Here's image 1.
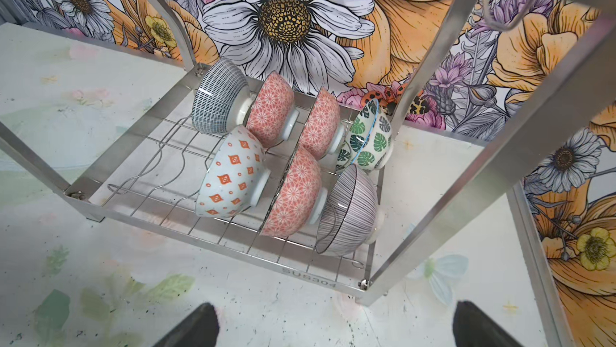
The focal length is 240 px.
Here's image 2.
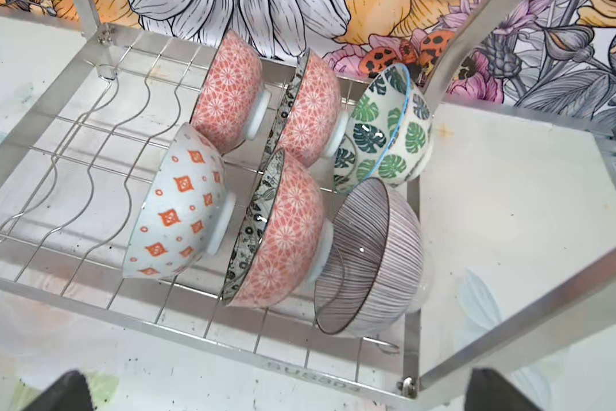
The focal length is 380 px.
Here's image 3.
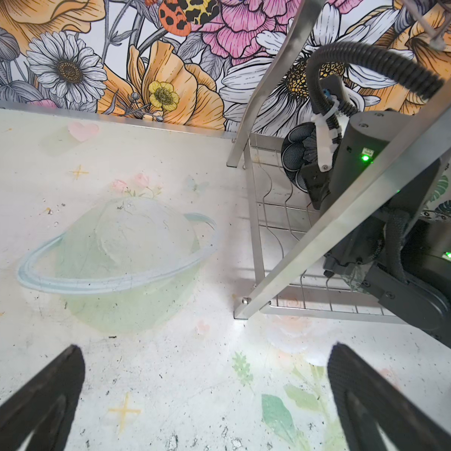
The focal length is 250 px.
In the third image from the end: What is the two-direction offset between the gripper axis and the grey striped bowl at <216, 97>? left: 16.1 cm, up: 2.8 cm
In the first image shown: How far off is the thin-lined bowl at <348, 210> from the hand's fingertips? 15.9 cm
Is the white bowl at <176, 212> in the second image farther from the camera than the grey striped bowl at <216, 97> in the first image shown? no
